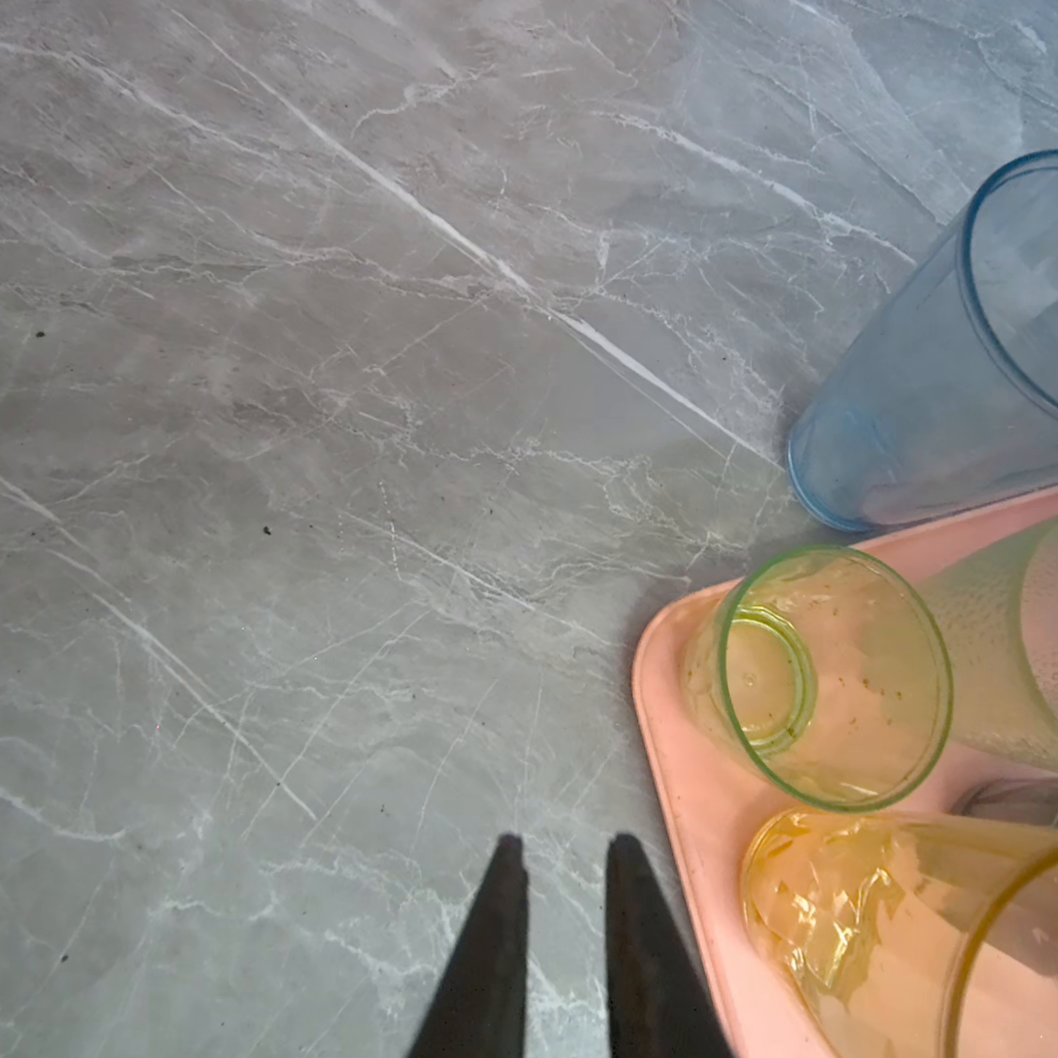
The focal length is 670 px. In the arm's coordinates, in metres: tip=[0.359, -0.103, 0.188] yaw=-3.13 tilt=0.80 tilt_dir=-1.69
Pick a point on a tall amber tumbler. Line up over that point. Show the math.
Tall amber tumbler: at (948, 934)
Spot straight below the gripper: (516, 784)
Gap right in the image ≈ 0.082 m
Gap up in the image ≈ -0.019 m
Image right, in the arm's axes = (cos(yaw), sin(yaw)) = (cos(-3.13), sin(-3.13)) = (-1.000, -0.012)
Image up, in the arm's axes = (-sin(yaw), cos(yaw)) = (0.012, -1.000)
Move = gap right * image right + gap up * image up = 0.082 * (-1.000, -0.012) + (-0.019) * (0.012, -1.000) = (-0.082, 0.018) m
Target = tip + move = (0.359, -0.103) + (-0.082, 0.018) = (0.277, -0.085) m
Distance to move = sqrt((-0.082)^2 + 0.018^2) = 0.084 m
Already lined up (within 0.02 m)? 0.084 >= 0.02, so no
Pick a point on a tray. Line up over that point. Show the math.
Tray: at (716, 797)
Spot straight below the gripper: (516, 784)
Gap right in the image ≈ 0.078 m
Gap up in the image ≈ -0.005 m
Image right, in the arm's axes = (cos(yaw), sin(yaw)) = (cos(-3.13), sin(-3.13)) = (-1.000, -0.012)
Image up, in the arm's axes = (-sin(yaw), cos(yaw)) = (0.012, -1.000)
Move = gap right * image right + gap up * image up = 0.078 * (-1.000, -0.012) + (-0.005) * (0.012, -1.000) = (-0.078, 0.004) m
Target = tip + move = (0.359, -0.103) + (-0.078, 0.004) = (0.281, -0.099) m
Distance to move = sqrt((-0.078)^2 + 0.004^2) = 0.078 m
Already lined up (within 0.02 m)? 0.078 >= 0.02, so no
